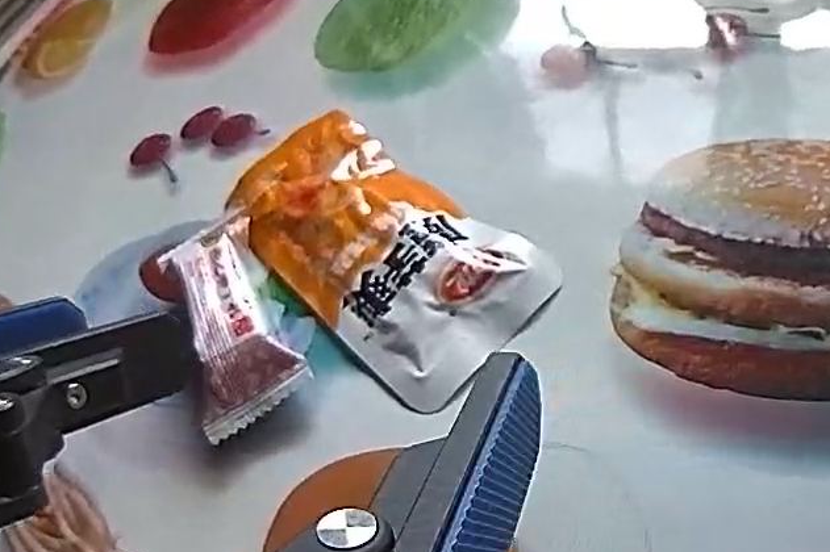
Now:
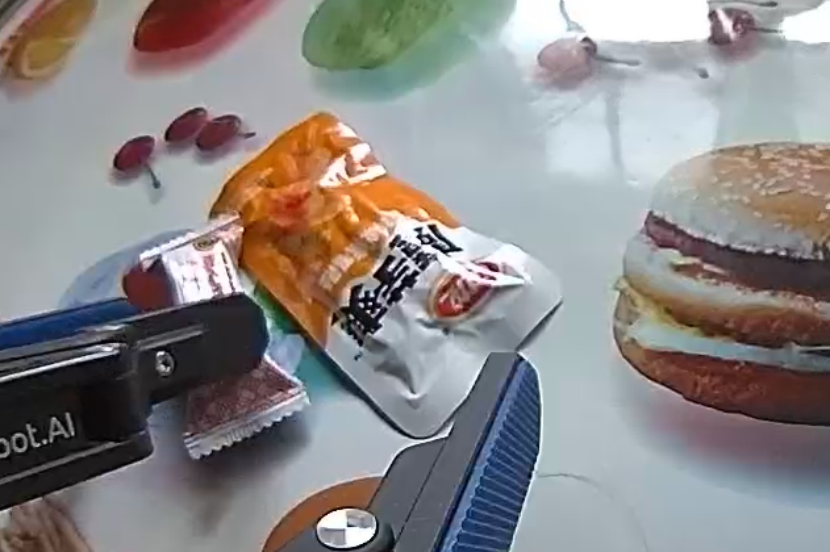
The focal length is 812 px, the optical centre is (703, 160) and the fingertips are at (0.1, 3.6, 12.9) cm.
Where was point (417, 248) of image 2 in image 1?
[425, 236]
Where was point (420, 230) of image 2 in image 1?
[428, 220]
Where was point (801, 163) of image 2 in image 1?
[789, 158]
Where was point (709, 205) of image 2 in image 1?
[701, 197]
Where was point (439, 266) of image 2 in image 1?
[446, 253]
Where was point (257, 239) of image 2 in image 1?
[270, 230]
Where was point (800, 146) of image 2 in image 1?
[788, 142]
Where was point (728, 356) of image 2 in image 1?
[718, 337]
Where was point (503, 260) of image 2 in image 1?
[506, 248]
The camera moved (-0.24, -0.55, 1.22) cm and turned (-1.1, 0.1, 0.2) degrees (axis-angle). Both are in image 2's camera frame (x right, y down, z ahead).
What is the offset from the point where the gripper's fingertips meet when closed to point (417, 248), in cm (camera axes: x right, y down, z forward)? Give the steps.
Match in image 1: (425, 236)
Lens distortion: small
Corrected for the turn = (425, 236) rotated by (1.1, -0.1, -0.2) degrees = (424, 221)
Parallax in y = 221 − 248 = -27 px
Pixels from centre = 221 − 160 = 61 px
Depth = (focal length × move down − pixels from centre × move ahead) / parallax = (812 × (-0.55) − 61 × 1.22) / (-27) = (-446.6 − 74.42) / (-27) = -521.02 / (-27) = 19.3 cm
Right of the camera ≈ -7.1 cm
Down from the camera ≈ 2.2 cm
From the fingertips = (right, down, depth) − fingertips = (-7.1, 2.2, 19.3) − (0.1, 3.6, 12.9) = (-7.2, -1.4, 6.4) cm
Would closing now pinch that exact spot? no
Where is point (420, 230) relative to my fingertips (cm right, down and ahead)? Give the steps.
Match in image 1: (428, 220)
Lens distortion: small
Corrected for the turn = (428, 220) rotated by (1.1, -0.1, -0.2) degrees = (427, 205)
Parallax in y = 205 − 230 = -25 px
Pixels from centre = 205 − 160 = 45 px
Depth = (focal length × move down − pixels from centre × move ahead) / parallax = (812 × (-0.55) − 45 × 1.22) / (-25) = (-446.6 − 54.9) / (-25) = -501.5 / (-25) = 20.1 cm
Right of the camera ≈ -7.3 cm
Down from the camera ≈ 1.8 cm
From the fingertips = (right, down, depth) − fingertips = (-7.3, 1.8, 20.1) − (0.1, 3.6, 12.9) = (-7.4, -1.8, 7.2) cm
Would closing now pinch that exact spot? no
